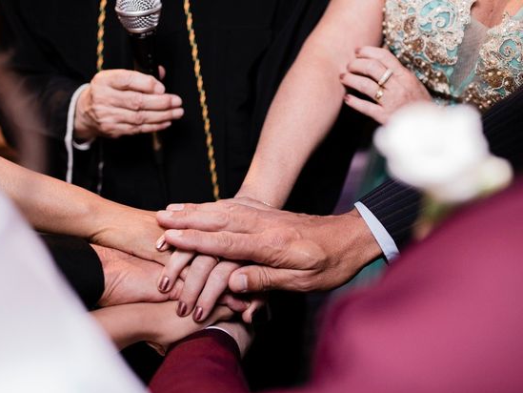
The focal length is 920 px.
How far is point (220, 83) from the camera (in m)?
1.050
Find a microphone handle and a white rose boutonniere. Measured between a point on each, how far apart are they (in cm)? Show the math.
Microphone handle: pixel (150, 69), depth ≈ 94.9 cm
White rose boutonniere: pixel (441, 156), depth ≈ 58.0 cm
Offset in the image plane ≈ 24.0 cm
Depth offset = 94.9 - 58.0 = 36.9 cm
Total distance = √(offset in the image plane² + depth offset²) = √(24.0² + 36.9²) = 44.0 cm
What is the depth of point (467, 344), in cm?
51.0
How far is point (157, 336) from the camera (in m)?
0.850
